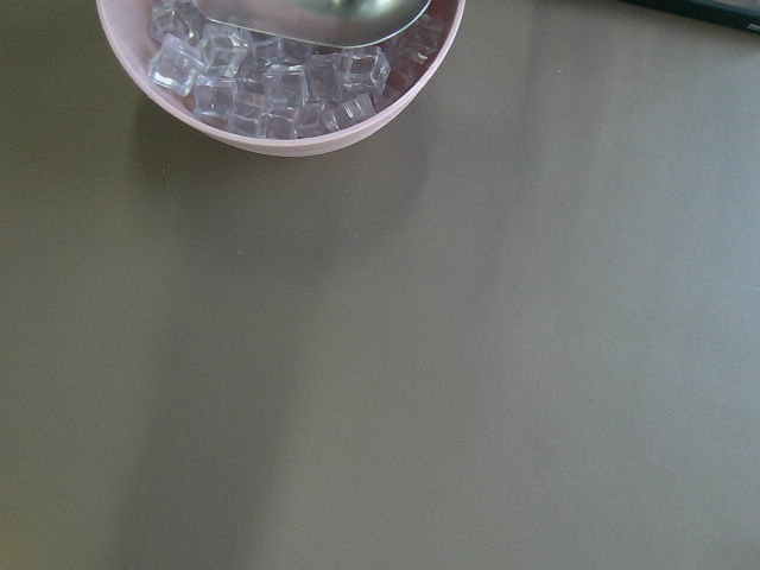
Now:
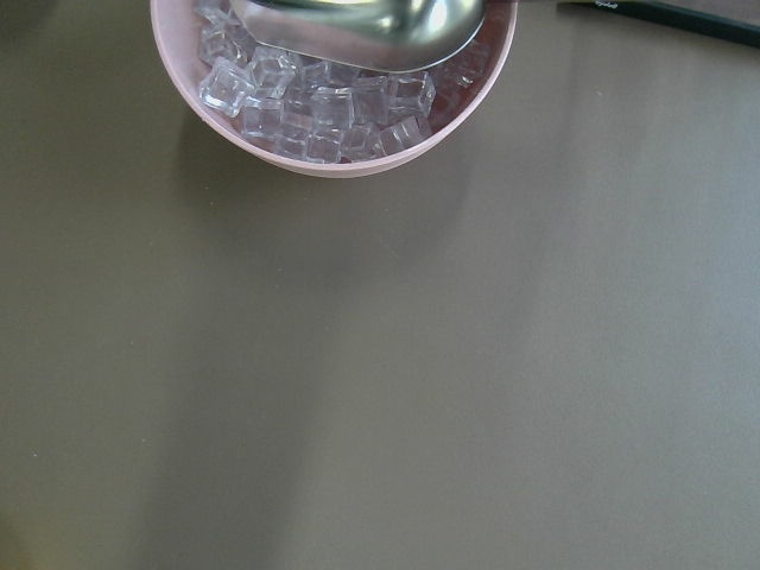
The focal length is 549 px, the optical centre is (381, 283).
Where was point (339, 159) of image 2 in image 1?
[294, 137]
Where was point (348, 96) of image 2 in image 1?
[301, 73]
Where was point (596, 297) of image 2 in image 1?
[558, 274]
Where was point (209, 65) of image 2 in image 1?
[159, 43]
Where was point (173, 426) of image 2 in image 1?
[133, 413]
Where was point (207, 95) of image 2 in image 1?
[156, 74]
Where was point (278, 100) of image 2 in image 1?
[231, 78]
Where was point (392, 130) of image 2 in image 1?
[345, 106]
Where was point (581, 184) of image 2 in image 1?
[541, 162]
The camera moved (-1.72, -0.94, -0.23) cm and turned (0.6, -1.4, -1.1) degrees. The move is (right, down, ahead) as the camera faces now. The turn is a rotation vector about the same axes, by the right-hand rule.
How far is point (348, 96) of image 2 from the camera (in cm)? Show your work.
Match in image 1: (301, 73)
Lens distortion: small
Without the rotation = (301, 73) rotated by (-0.6, 1.4, 1.1) degrees = (319, 79)
Parallax in x = 319 - 348 = -29 px
Pixels from centre = 319 - 381 = -62 px
Depth = (focal length × move right - pixels from centre × move ahead) / parallax = (549 × (-1.72) - (-62) × (-0.23)) / (-29) = (-944.28 - 14.26) / (-29) = -958.54 / (-29) = 33.1 cm
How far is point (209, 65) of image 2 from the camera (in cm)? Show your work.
Match in image 1: (159, 43)
Lens distortion: small
Without the rotation = (159, 43) rotated by (-0.6, 1.4, 1.1) degrees = (180, 48)
Parallax in x = 180 - 209 = -29 px
Pixels from centre = 180 - 381 = -201 px
Depth = (focal length × move right - pixels from centre × move ahead) / parallax = (549 × (-1.72) - (-201) × (-0.23)) / (-29) = (-944.28 - 46.23) / (-29) = -990.51 / (-29) = 34.2 cm
